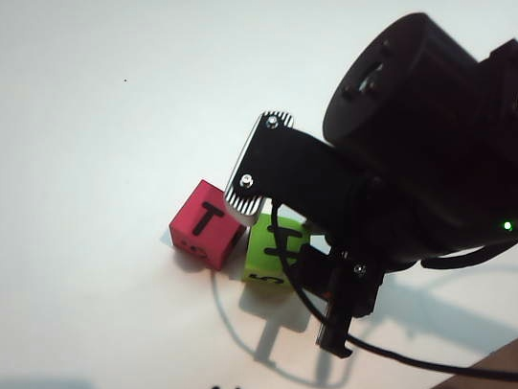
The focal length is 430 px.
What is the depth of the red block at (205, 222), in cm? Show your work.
Physical span ≈ 5.3 cm
Edges: (182, 208), (235, 241)
Span in pixels = √((235 − 182)² + (241 − 208)²) = 62 px
Distance = focal length × physical span ÷ span in pixels = 430 × 5.3 ÷ 62 = 36.8 cm
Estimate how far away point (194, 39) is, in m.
0.488
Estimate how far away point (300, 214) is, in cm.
25.7
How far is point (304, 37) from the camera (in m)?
0.507
